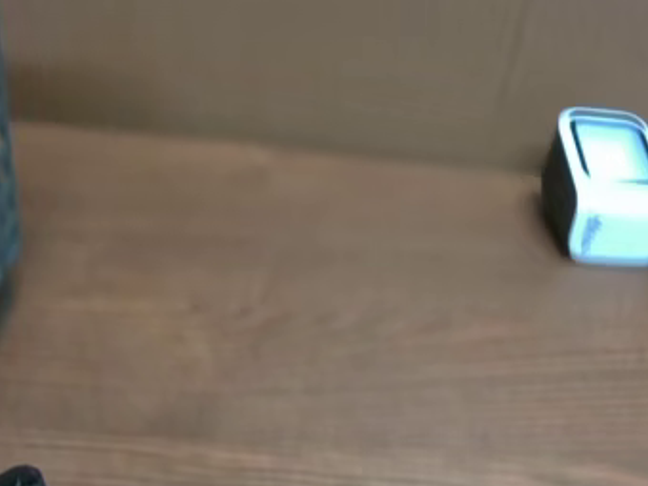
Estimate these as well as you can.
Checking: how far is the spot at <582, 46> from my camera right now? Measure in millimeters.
586 millimeters
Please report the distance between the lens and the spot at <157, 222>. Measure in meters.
0.520 meters
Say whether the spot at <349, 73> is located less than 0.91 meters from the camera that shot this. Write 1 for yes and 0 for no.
1
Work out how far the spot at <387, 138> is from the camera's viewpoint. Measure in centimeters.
65.0 centimeters
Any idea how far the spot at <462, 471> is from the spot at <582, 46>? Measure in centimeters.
43.6 centimeters
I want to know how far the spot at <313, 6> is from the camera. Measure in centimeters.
58.5 centimeters
